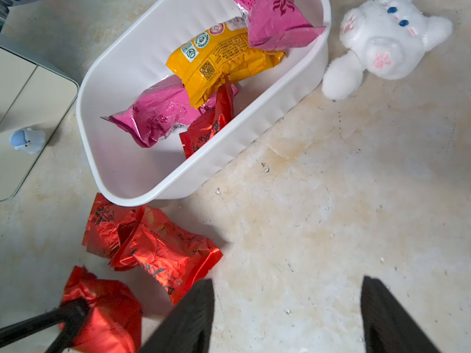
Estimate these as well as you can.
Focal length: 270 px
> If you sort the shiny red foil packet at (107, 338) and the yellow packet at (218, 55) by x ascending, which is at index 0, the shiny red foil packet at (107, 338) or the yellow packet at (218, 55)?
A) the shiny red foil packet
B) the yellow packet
A) the shiny red foil packet
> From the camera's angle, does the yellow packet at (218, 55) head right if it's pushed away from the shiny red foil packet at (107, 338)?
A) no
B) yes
B) yes
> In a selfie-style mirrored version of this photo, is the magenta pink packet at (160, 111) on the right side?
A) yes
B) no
A) yes
